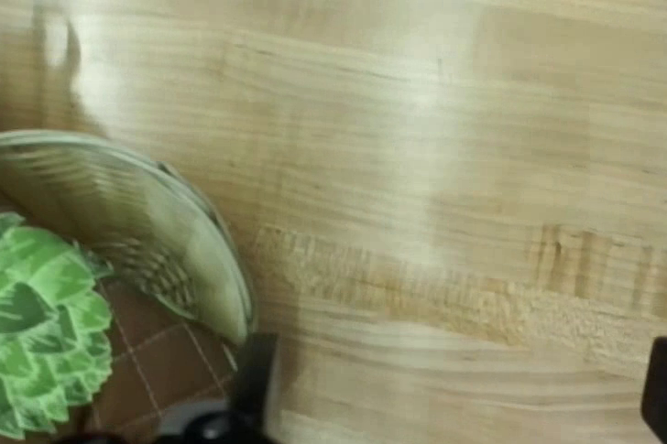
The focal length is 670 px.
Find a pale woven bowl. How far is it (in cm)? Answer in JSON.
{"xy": [121, 204], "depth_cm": 27.8}
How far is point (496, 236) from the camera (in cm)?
27.9
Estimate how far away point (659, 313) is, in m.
0.27
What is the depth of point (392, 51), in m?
0.28
